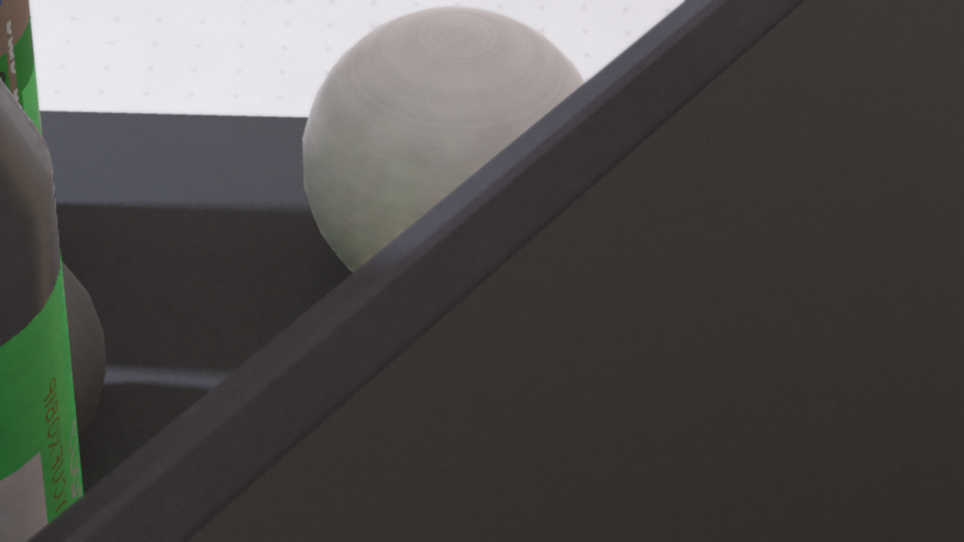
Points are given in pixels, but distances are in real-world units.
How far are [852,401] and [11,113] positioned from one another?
0.474ft

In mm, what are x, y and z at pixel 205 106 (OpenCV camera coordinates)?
(-198, -118, 1774)

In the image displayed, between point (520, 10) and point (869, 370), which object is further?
point (520, 10)

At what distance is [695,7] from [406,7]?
154.2 centimetres

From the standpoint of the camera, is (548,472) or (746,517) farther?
(746,517)

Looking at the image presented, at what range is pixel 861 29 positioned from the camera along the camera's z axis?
0.379 m

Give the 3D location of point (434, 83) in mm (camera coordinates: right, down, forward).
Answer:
(-11, -42, 554)

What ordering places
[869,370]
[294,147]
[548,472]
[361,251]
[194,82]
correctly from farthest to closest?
[194,82], [294,147], [361,251], [869,370], [548,472]

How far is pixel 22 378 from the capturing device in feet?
1.367

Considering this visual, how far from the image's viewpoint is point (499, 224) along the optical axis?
31.7cm

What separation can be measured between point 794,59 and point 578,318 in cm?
6.3

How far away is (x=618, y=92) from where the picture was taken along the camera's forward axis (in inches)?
13.22

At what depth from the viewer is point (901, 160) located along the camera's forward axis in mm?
386

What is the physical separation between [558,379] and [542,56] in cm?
25.2

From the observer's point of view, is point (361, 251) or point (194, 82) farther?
point (194, 82)

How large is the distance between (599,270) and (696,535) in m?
0.042

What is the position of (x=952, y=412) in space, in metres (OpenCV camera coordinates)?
(0.075, 0.022, 0.394)

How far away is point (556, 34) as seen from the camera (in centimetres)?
186.3

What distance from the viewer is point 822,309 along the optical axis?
368 millimetres

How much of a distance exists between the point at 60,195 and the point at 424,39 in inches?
4.74

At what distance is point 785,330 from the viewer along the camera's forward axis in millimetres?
361

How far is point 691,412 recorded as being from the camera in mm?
344

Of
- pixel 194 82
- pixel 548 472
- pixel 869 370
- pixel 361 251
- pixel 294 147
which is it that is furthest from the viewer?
pixel 194 82
